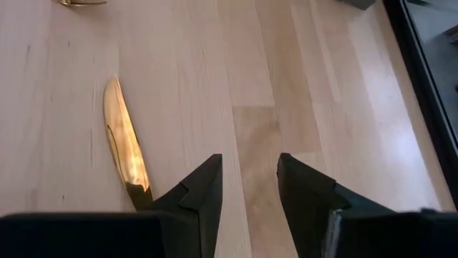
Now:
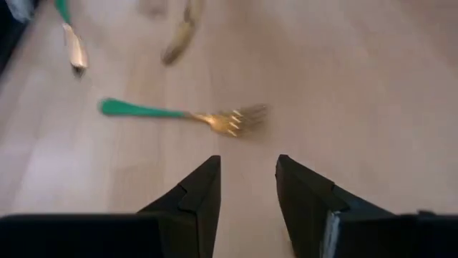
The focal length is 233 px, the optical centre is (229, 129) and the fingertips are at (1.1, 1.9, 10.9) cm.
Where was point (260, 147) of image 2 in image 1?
[96, 27]
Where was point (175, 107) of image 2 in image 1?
out of view
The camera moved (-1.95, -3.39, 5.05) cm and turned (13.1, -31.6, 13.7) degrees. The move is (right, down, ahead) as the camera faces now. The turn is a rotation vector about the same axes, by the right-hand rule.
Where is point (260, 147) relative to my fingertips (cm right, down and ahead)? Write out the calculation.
In image 1: (96, 27)
Lens distortion: small
Corrected for the turn = (96, 27) rotated by (-13.1, 31.6, -13.7) degrees = (229, 109)
Parallax in y = 109 − 147 = -38 px
Pixels from centre = 109 − 129 = -20 px
Depth = (focal length × move down − pixels from centre × move ahead) ÷ parallax = (233 × (-3.39) − (-20) × 5.05) ÷ (-38) = (-789.87 − (-101)) ÷ (-38) = -688.87 ÷ (-38) = 18.1 cm
Right of the camera = (x − centre x) × depth ÷ focal length = (260 − 229) × 18.1 ÷ 233 = 2.4 cm
Down from the camera = (y − centre y) × depth ÷ focal length = (147 − 129) × 18.1 ÷ 233 = 1.4 cm
From the fingertips = (right, down, depth) − fingertips = (2.4, 1.4, 18.1) − (1.1, 1.9, 10.9) = (1.3, -0.5, 7.2) cm
Between the fingers? no
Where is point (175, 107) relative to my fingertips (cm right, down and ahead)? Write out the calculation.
In image 1: out of view, so can't triangulate
Depth ≈ 21.7 cm
Right of the camera = (x − centre x) × depth ÷ focal length = (175 − 229) × 21.7 ÷ 233 = -5.0 cm
Down from the camera = (y − centre y) × depth ÷ focal length = (107 − 129) × 21.7 ÷ 233 = -2.0 cm
From the fingertips = (right, down, depth) − fingertips = (-5.0, -2.0, 21.7) − (1.1, 1.9, 10.9) = (-6.1, -3.9, 10.8) cm
Between the fingers? no
